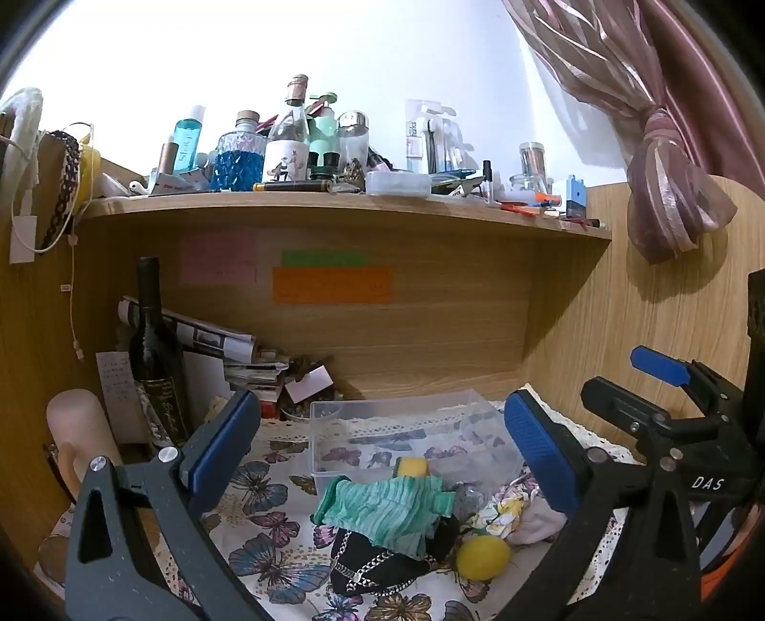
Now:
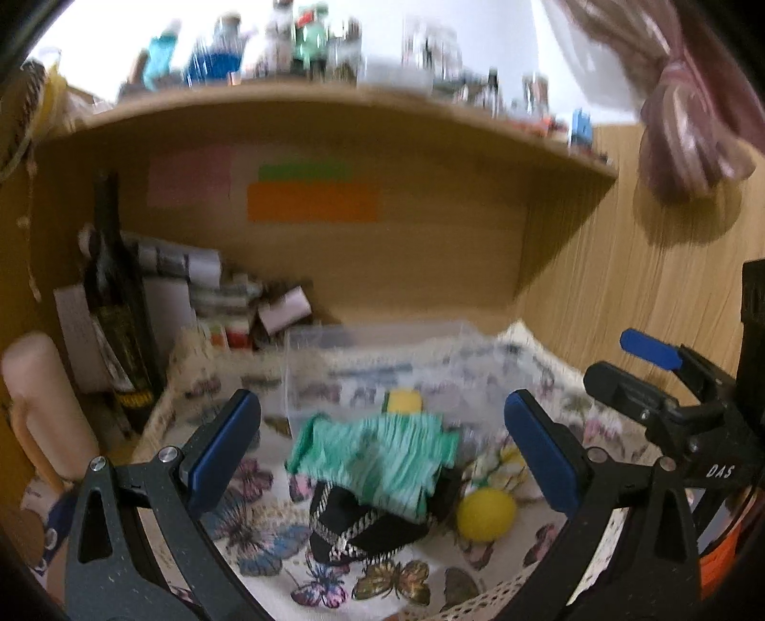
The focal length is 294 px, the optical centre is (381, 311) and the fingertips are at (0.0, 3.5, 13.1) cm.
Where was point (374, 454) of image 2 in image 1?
[386, 508]
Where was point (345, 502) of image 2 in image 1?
[361, 545]
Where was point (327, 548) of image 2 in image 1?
[344, 581]
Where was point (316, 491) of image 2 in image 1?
[337, 538]
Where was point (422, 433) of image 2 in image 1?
[425, 492]
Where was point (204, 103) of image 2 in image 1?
[231, 205]
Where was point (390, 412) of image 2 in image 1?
[399, 476]
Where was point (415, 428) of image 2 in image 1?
[419, 488]
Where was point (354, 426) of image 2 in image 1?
[369, 486]
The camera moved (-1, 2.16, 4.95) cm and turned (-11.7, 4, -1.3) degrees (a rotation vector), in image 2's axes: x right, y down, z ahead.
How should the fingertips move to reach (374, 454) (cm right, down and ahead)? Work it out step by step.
Match in image 1: (386, 508)
Lens distortion: too large to triangulate
Depth: about 17.5 cm
Right of the camera: about -0.5 cm
Down from the camera: about 9.3 cm
Offset = (right, down, depth) - fingertips = (-0.5, 9.3, 17.5) - (0.0, 3.5, 13.1) = (-0.5, 5.8, 4.4) cm
Would the fingertips close on that exact spot? no
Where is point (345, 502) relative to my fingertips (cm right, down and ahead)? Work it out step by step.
Match in image 1: (361, 545)
Lens distortion: too large to triangulate
Depth: about 16.6 cm
Right of the camera: about -2.4 cm
Down from the camera: about 12.8 cm
Offset = (right, down, depth) - fingertips = (-2.4, 12.8, 16.6) - (0.0, 3.5, 13.1) = (-2.4, 9.3, 3.5) cm
Would the fingertips close on that exact spot? no
